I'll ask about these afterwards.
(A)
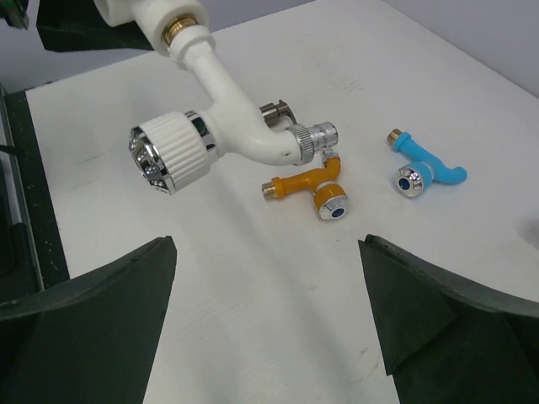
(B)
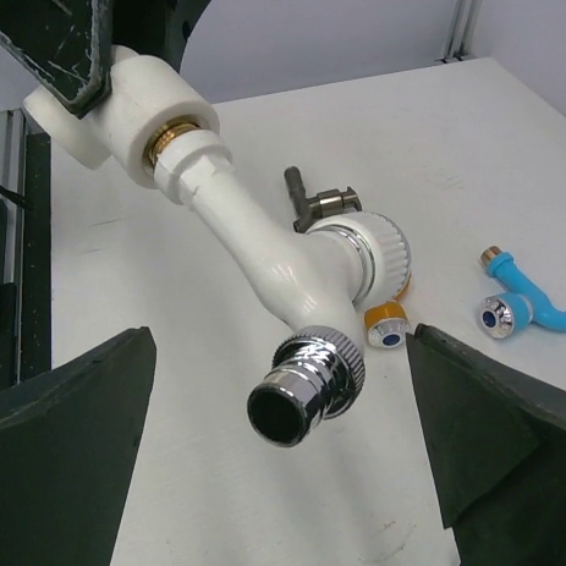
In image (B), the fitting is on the right.
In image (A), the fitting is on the right.
